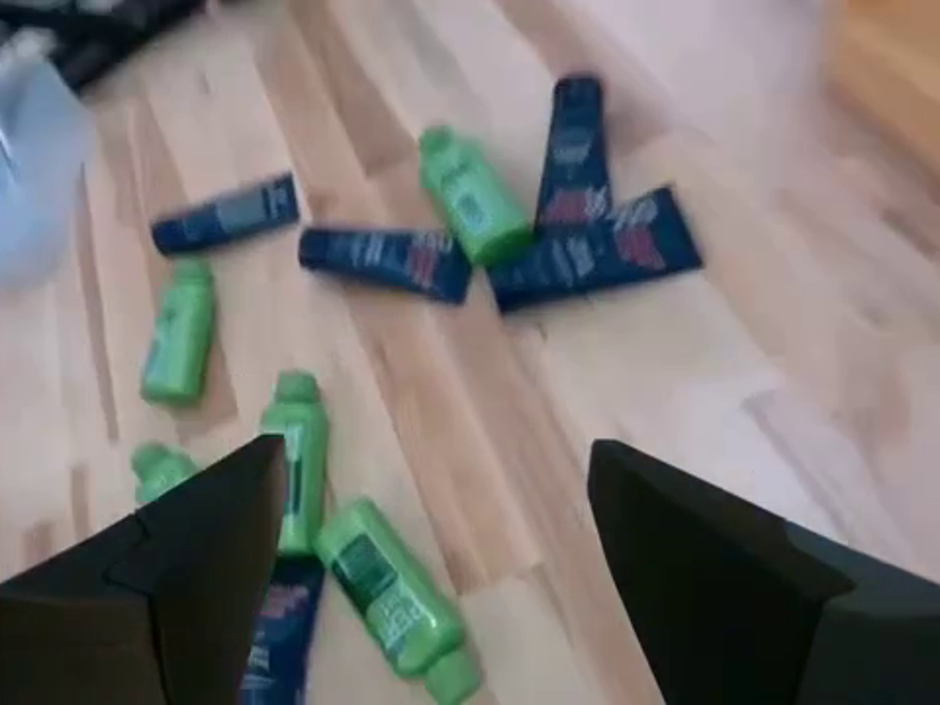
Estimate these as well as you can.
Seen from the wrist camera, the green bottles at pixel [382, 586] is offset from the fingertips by 0.9 cm left.
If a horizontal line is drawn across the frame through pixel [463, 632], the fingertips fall above it.
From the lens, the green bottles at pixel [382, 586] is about 29.1 cm away.
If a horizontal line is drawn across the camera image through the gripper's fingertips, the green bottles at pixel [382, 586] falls below it.
